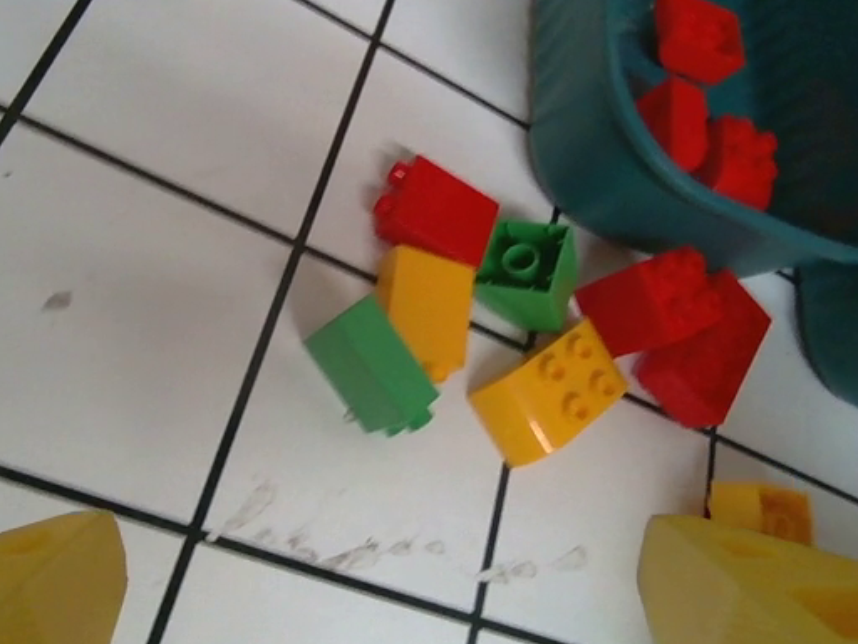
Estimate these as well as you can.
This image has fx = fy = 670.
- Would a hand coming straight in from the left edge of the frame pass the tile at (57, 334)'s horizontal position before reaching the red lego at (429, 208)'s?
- Yes
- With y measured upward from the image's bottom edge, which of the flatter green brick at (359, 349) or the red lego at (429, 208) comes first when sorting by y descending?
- The red lego
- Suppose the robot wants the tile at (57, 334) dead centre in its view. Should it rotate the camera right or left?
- Left
